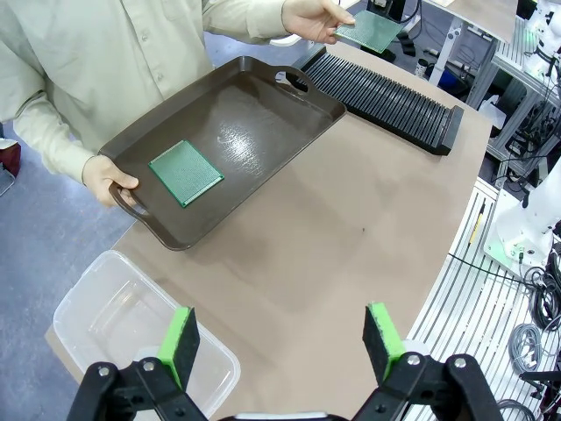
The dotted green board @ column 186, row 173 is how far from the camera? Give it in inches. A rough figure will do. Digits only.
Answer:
21
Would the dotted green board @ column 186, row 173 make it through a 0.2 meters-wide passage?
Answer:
yes
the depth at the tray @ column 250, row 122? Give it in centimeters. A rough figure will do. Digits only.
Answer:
58
